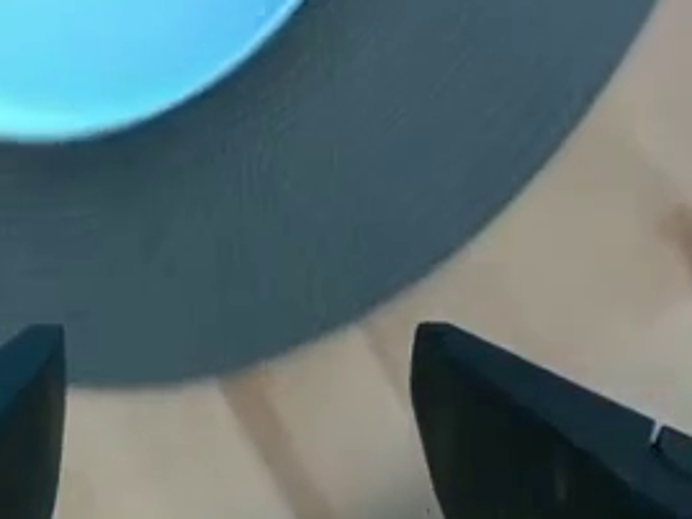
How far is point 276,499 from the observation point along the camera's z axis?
0.781 ft

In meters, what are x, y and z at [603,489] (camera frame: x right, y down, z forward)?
(0.021, 0.019, 0.077)

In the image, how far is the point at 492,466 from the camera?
9.5 cm

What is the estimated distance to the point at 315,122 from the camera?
234mm

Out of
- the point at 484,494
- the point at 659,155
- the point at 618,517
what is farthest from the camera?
the point at 659,155

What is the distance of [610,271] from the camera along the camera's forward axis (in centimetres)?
23.2

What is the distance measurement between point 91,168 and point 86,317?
0.146 feet

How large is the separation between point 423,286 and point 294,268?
0.035m

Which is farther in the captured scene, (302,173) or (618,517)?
(302,173)

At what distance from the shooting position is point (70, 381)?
0.240 metres

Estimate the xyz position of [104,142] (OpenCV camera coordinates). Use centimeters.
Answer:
(-7.1, -3.5, 23.8)

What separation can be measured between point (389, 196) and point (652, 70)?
0.238ft

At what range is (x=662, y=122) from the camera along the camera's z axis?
230 millimetres

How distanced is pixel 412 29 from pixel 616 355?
100 millimetres

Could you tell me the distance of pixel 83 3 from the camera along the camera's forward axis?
23.6 centimetres

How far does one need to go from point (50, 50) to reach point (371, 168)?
0.333 feet

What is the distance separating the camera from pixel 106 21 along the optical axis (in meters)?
0.235

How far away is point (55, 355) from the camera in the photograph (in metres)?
0.092

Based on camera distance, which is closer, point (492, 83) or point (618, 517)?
point (618, 517)

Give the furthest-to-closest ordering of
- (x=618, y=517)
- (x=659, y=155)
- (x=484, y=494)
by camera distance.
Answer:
(x=659, y=155), (x=484, y=494), (x=618, y=517)

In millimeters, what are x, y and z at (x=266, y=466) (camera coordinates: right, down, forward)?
(-23, 58, 238)

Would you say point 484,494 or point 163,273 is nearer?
point 484,494

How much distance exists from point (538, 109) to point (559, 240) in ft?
0.114
